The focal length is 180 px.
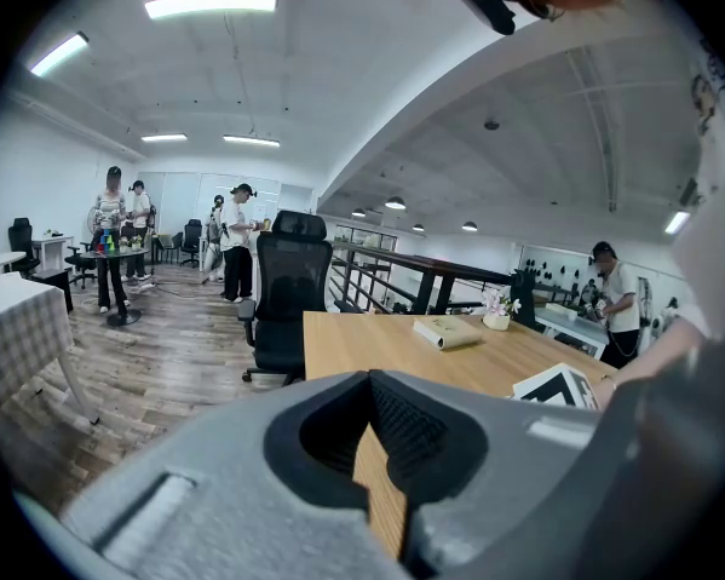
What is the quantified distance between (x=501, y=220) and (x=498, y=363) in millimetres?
6511

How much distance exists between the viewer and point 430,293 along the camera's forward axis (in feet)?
3.043

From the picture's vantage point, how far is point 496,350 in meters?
0.553

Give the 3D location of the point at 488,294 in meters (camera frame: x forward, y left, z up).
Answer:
(0.763, -0.599, -0.027)

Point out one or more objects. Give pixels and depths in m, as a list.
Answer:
- black office chair (285, 293): 1.174 m

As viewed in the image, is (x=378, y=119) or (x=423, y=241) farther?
(x=423, y=241)

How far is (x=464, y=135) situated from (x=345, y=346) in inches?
162.16

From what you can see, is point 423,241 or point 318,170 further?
point 423,241

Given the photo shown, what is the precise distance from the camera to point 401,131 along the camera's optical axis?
1.334 metres

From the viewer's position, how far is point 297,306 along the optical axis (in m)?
1.229

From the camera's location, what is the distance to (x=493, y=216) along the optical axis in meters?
5.013

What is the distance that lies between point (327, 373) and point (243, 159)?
5574mm

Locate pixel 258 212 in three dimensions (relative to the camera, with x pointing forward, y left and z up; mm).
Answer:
(4182, 2724, 1996)

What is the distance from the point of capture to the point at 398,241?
7446 millimetres

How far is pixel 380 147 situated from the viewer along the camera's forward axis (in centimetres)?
170.9

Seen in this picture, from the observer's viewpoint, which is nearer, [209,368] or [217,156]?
[209,368]

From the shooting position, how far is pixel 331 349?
456mm

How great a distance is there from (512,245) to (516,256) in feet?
1.538
